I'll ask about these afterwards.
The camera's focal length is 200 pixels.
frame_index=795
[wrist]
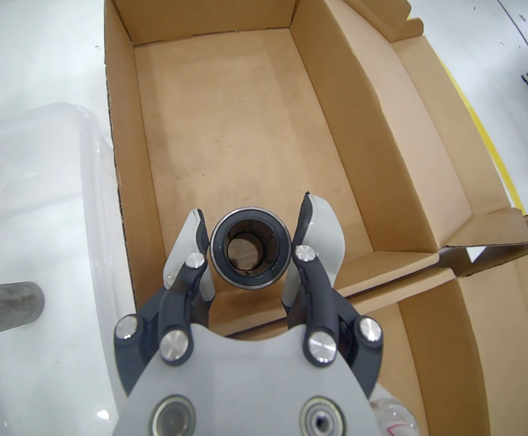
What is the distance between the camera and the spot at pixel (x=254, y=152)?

210 millimetres

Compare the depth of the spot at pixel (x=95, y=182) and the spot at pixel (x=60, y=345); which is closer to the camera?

the spot at pixel (x=95, y=182)

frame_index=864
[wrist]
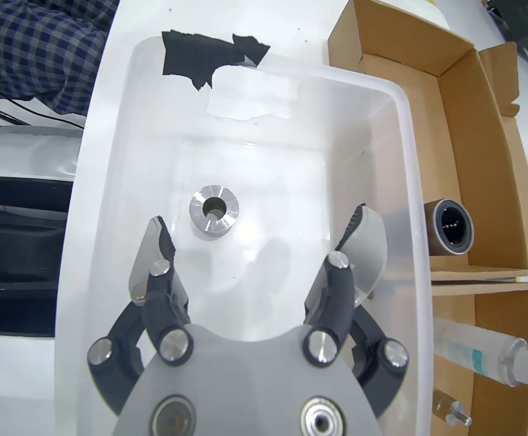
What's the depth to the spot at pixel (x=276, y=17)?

266 millimetres

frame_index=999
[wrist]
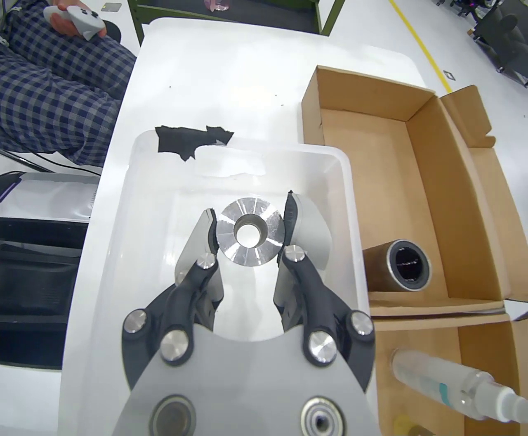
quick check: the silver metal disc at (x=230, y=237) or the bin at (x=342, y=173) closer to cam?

the silver metal disc

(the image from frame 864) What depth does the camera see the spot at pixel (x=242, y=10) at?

260 millimetres

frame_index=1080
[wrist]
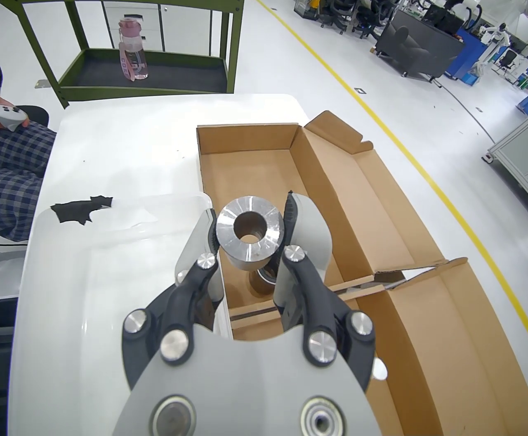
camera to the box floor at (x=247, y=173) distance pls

405 millimetres

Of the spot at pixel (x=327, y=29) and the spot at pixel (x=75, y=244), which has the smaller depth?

the spot at pixel (x=75, y=244)

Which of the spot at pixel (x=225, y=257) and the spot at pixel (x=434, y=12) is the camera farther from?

the spot at pixel (x=434, y=12)

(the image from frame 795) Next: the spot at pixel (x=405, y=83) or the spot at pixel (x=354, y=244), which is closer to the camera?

the spot at pixel (x=354, y=244)

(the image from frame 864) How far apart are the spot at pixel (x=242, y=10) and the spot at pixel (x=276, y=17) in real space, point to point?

49 millimetres

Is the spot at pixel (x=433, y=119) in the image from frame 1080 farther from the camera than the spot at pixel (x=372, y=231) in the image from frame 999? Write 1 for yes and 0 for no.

1

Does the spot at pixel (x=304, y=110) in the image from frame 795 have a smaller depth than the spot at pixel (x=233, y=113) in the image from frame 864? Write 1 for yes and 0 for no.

0

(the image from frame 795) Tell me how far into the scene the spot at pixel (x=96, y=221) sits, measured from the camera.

93 millimetres

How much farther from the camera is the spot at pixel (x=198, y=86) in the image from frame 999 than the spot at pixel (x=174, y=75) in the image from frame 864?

184 millimetres

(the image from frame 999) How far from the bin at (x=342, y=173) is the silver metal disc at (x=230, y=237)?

128 millimetres

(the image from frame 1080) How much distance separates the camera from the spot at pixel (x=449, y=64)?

2441 millimetres

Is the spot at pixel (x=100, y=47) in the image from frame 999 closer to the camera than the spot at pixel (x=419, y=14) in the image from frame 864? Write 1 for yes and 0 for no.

0

